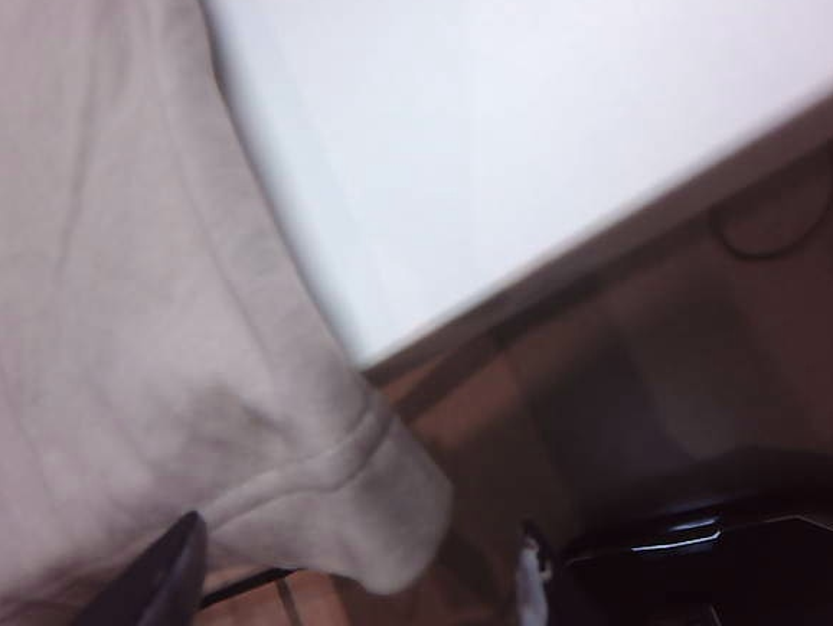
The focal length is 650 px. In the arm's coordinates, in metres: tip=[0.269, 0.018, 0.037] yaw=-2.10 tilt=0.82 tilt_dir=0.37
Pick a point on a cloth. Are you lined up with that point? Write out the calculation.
Cloth: pixel (150, 369)
Going straight down, the gripper lands at: (407, 510)
Gap right in the image ≈ -0.072 m
Gap up in the image ≈ 0.012 m
Image right, in the arm's axes = (cos(yaw), sin(yaw)) = (cos(-2.10), sin(-2.10)) = (-0.505, -0.863)
Image up, in the arm's axes = (-sin(yaw), cos(yaw)) = (0.863, -0.505)
Move = gap right × image right + gap up × image up = -0.072 × (-0.505, -0.863) + 0.012 × (0.863, -0.505) = (0.047, 0.056) m
New position = tip + move = (0.269, 0.018) + (0.047, 0.056) = (0.316, 0.074) m
Length of the move = √(0.047² + 0.056²) = 0.073 m
Lined up (within 0.02 m)? 0.073 ≥ 0.02, so no
